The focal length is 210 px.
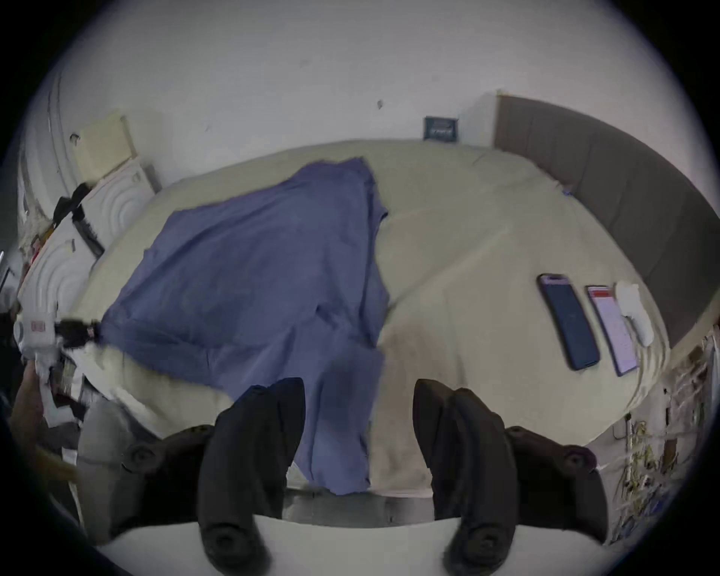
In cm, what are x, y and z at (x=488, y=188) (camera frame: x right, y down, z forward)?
(29.7, -23.3, 40.3)

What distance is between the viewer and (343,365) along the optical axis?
0.192 m

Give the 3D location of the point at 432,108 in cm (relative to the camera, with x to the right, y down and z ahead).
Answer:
(35.9, -89.1, 76.7)

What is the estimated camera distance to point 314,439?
153 millimetres

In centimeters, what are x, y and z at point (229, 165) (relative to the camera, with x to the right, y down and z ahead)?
(-77.2, -72.6, 96.9)

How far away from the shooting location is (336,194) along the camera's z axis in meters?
0.392

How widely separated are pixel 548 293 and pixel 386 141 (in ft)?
2.920

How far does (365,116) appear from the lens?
82.9 centimetres

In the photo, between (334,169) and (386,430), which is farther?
(334,169)

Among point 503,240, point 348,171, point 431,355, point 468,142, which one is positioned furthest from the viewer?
point 468,142

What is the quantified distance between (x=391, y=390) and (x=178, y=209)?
2.860ft

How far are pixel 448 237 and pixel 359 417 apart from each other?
0.904 ft

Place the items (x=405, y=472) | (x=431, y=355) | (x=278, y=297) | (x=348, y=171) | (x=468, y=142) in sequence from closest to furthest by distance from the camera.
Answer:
(x=405, y=472) < (x=431, y=355) < (x=278, y=297) < (x=348, y=171) < (x=468, y=142)

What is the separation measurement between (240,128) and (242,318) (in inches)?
47.14

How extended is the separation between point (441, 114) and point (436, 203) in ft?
2.833

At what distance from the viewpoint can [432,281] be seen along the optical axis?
0.847 ft

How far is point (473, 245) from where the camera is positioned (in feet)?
0.958

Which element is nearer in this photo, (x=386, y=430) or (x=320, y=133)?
(x=386, y=430)

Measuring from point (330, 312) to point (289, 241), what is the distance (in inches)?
6.11

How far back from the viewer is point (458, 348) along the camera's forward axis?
0.202m

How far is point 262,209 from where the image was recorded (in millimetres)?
397

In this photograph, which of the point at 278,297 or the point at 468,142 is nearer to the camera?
the point at 278,297

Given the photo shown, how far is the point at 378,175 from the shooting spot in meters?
0.484
